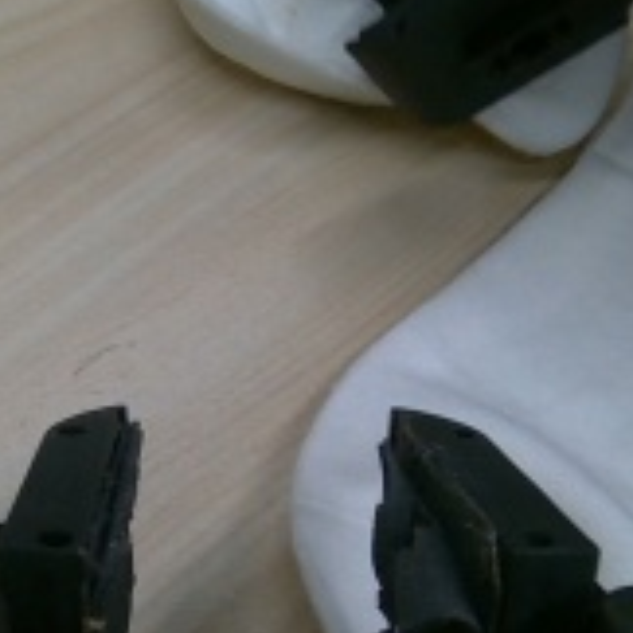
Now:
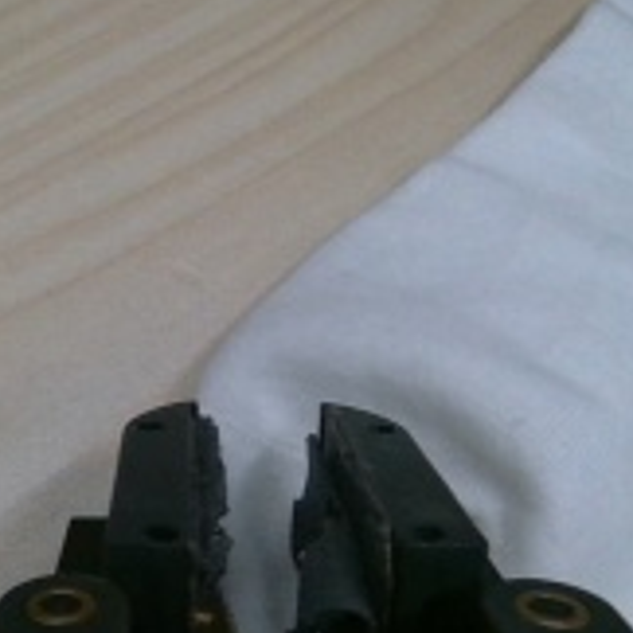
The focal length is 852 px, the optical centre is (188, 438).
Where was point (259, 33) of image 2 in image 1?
out of view
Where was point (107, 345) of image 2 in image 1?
out of view
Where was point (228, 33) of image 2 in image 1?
out of view
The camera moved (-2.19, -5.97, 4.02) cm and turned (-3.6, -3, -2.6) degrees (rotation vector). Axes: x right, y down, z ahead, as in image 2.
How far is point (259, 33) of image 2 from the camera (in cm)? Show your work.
Same point in image 1: out of view, so can't triangulate
Depth by eye ≈ 15.5 cm
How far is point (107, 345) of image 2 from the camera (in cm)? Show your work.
Same point in image 1: out of view, so can't triangulate
Depth by eye ≈ 12.5 cm
